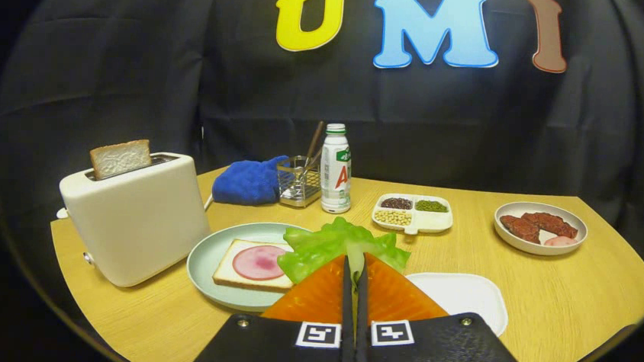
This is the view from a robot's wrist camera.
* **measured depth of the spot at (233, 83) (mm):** 917
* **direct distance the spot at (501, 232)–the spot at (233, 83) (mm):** 1055
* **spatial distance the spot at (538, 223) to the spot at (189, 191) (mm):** 621
